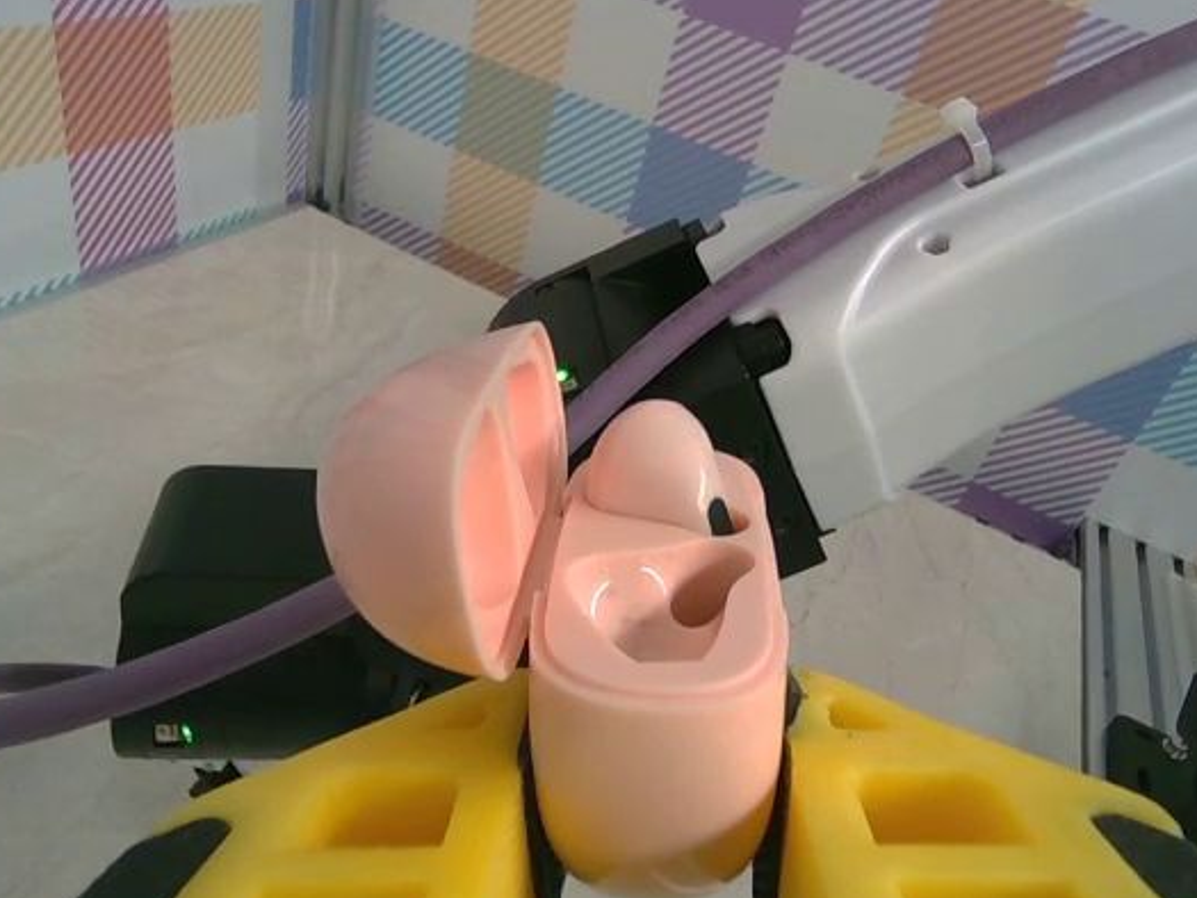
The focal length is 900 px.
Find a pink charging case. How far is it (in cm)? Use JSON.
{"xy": [463, 541], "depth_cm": 7.0}
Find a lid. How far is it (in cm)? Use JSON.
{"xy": [443, 472], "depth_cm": 7.0}
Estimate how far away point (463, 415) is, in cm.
7.3
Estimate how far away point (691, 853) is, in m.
0.068
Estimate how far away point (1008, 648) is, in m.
0.564
